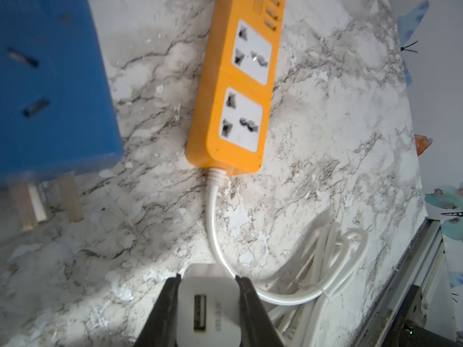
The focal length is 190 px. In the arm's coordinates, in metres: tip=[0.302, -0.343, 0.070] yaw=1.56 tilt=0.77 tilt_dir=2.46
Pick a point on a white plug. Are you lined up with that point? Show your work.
White plug: pixel (209, 326)
Going straight down, the gripper lands at: (168, 260)
Error right in the image ~ -0.009 m (measured parallel to the ground, though from here the point appears right of the landing spot)
Error up in the image ~ -0.004 m
Image right, in the arm's axes = (cos(yaw), sin(yaw)) = (cos(1.56), sin(1.56)) = (0.011, 1.000)
Image up, in the arm's axes = (-sin(yaw), cos(yaw)) = (-1.000, 0.011)
Move = error right * image right + error up * image up = -0.009 * (0.011, 1.000) + (-0.004) * (-1.000, 0.011) = (0.004, -0.009) m
New position = tip + move = (0.302, -0.343) + (0.004, -0.009) = (0.306, -0.352) m
Distance to move = sqrt(0.004**2 + (-0.009)**2) = 0.010 m
Lined up (within 0.02 m)? 0.010 < 0.02, so yes
